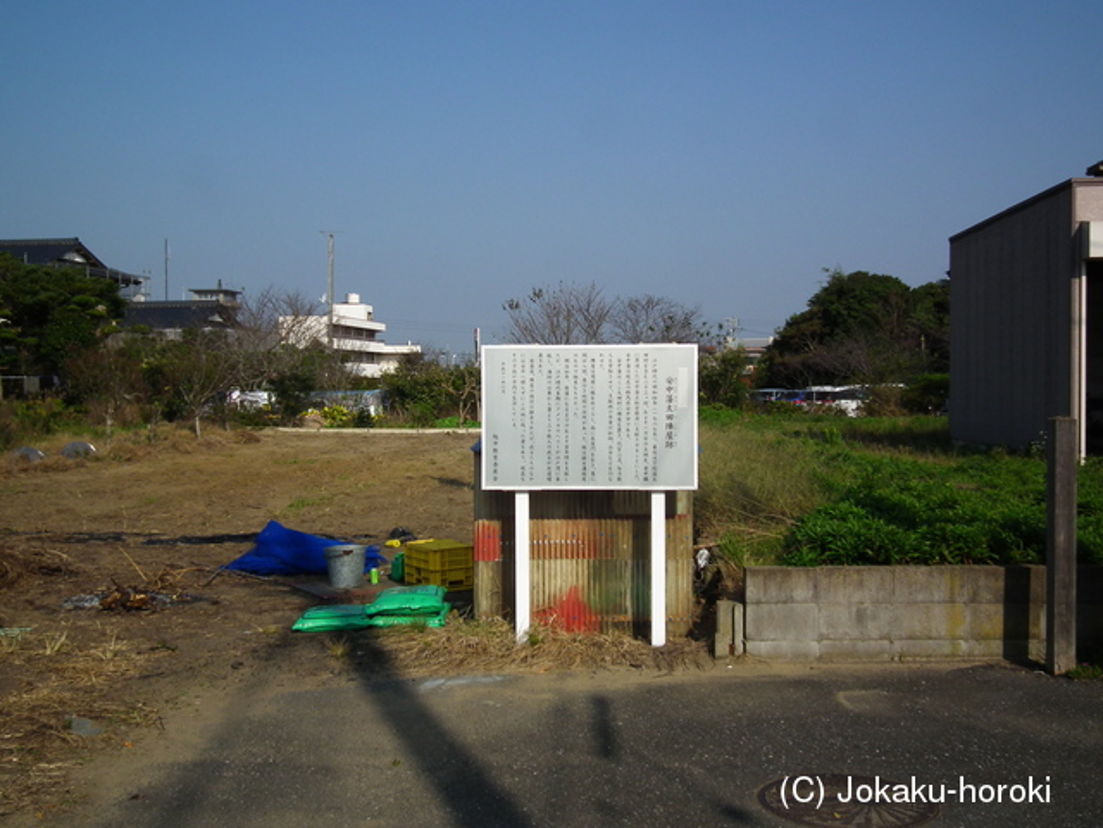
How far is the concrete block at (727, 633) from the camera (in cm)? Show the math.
Edge pixels: (727, 599), (727, 658)
Real size ~ 35.2 cm
Size in pixels = 658 - 599 = 59 px
Focal length ~ 950 px
Distance = focal length * real size / size in pixels = 950 * 35.2 / 59 = 566.8 cm
